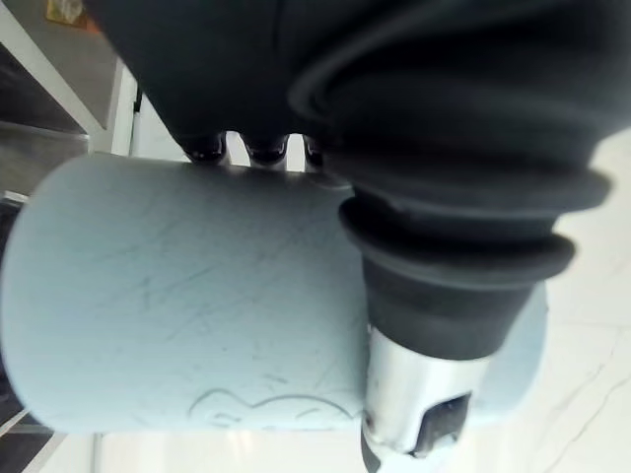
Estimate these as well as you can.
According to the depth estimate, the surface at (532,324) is nine centimetres from the camera.
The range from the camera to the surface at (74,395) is eight centimetres.
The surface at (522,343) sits nine centimetres from the camera.
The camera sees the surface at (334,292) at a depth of eight centimetres.
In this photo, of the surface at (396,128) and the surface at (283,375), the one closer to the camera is the surface at (396,128).
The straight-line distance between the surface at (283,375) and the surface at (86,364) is five centimetres.
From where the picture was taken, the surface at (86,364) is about eight centimetres away.
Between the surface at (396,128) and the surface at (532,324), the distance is eight centimetres.
